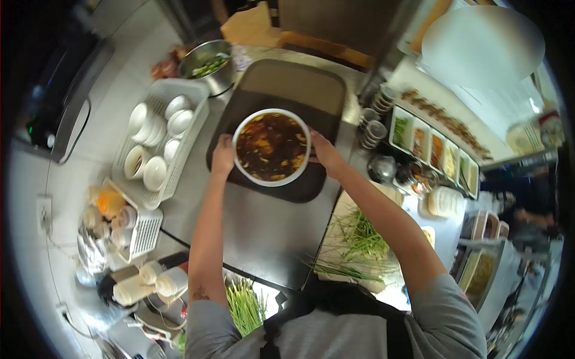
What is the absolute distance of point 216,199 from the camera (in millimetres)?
367

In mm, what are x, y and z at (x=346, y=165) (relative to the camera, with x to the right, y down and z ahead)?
(115, -43, 352)

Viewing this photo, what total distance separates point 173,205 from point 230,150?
0.33 meters

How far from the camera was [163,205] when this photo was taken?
0.51 m

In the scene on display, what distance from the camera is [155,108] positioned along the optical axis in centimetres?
51.4

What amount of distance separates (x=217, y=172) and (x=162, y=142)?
356mm

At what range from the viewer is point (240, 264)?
50.1cm

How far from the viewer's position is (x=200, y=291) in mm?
260

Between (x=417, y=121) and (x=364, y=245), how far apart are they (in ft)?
1.33

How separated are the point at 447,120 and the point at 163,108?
953 mm

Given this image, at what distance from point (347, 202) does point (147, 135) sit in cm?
63.3

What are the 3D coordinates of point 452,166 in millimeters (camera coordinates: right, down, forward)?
(539, -69, 426)

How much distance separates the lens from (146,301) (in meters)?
0.46

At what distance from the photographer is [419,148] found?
0.45m

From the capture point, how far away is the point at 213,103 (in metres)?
0.56

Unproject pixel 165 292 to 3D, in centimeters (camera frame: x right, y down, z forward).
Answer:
(-28.4, 24.2, 30.1)

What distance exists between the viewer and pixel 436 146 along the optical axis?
448 mm

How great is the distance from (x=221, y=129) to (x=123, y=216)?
0.40 metres
